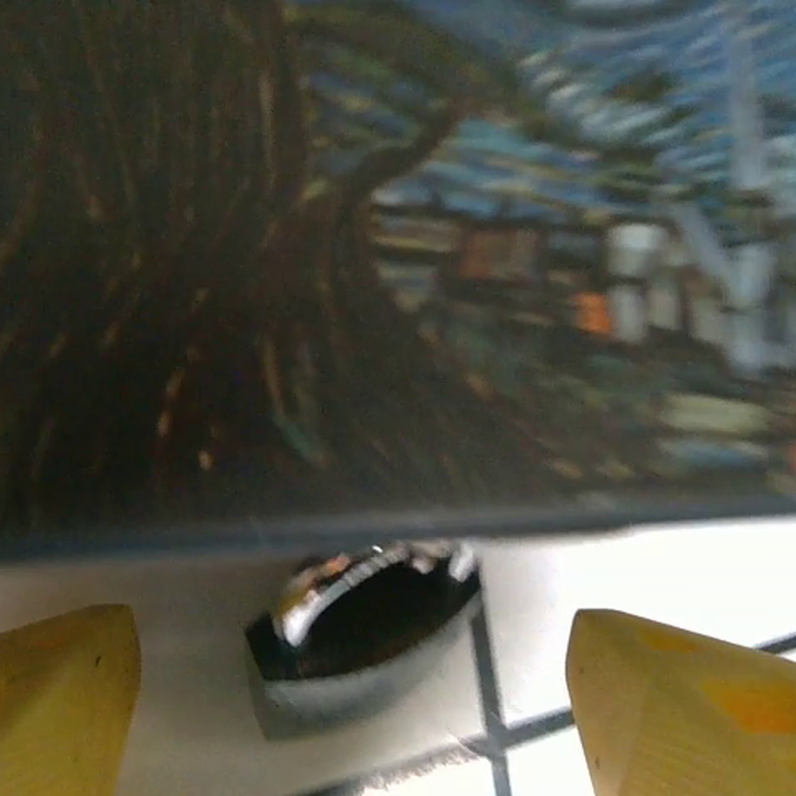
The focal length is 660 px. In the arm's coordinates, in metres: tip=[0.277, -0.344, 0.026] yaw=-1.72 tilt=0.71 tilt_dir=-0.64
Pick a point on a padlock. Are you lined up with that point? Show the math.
Padlock: pixel (362, 637)
Going straight down, the gripper lands at: (353, 640)
Offset right in the picture ≈ -0.003 m
Offset up in the picture ≈ 0.003 m
Picture right, in the arm's axes = (cos(yaw), sin(yaw)) = (cos(-1.72), sin(-1.72)) = (-0.149, -0.989)
Picture up, in the arm's axes = (-sin(yaw), cos(yaw)) = (0.989, -0.149)
Move = offset right · picture right + offset up · picture up = -0.003 · (-0.149, -0.989) + 0.003 · (0.989, -0.149) = (0.003, 0.003) m
Target = tip + move = (0.277, -0.344) + (0.003, 0.003) = (0.280, -0.341) m
Length of the move = √(0.003² + 0.003²) = 0.004 m
Lined up (within 0.02 m)? 0.004 < 0.02, so yes
